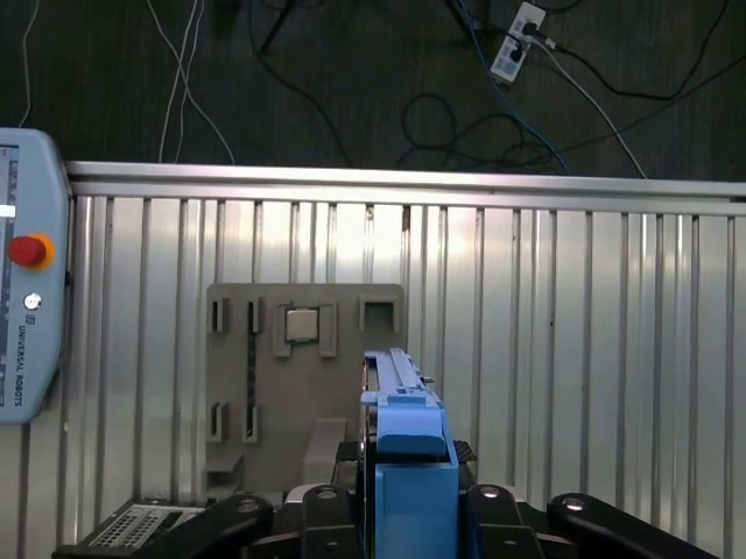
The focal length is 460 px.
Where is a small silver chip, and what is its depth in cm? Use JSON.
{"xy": [301, 324], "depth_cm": 47.7}
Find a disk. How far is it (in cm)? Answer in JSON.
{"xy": [408, 448], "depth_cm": 11.9}
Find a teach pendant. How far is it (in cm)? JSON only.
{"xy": [25, 303], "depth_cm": 45.6}
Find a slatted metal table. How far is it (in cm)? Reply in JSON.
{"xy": [583, 349], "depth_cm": 50.1}
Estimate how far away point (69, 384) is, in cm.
49.0
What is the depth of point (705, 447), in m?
0.50
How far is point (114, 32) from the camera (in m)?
1.35
